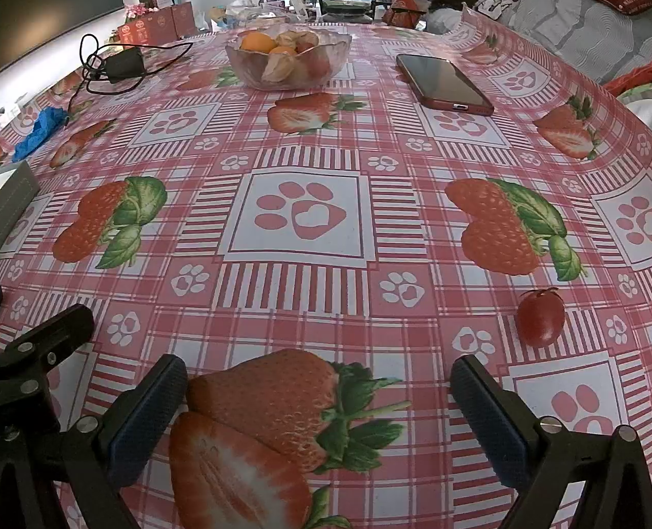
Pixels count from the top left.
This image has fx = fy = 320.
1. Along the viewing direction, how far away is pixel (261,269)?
Roughly 14.2 centimeters from the viewpoint.
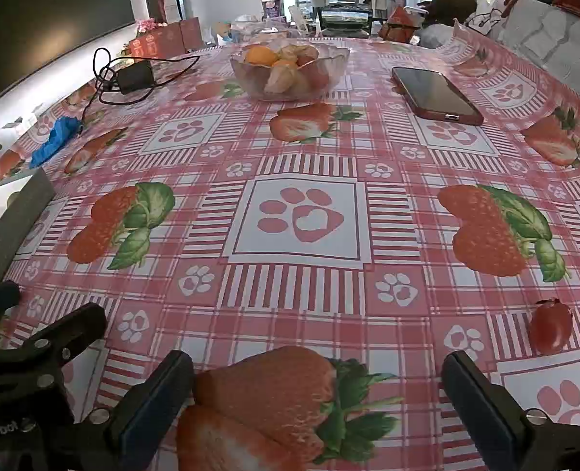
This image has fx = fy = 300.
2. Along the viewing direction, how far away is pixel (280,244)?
Roughly 15.4 centimeters from the viewpoint.
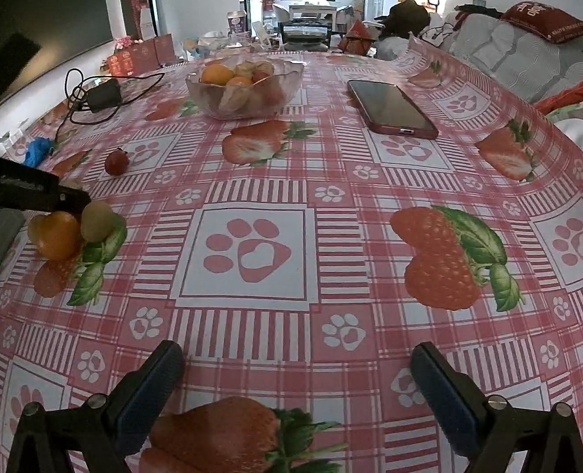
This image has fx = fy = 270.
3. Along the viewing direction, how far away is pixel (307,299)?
Roughly 12.6 centimeters from the viewpoint.
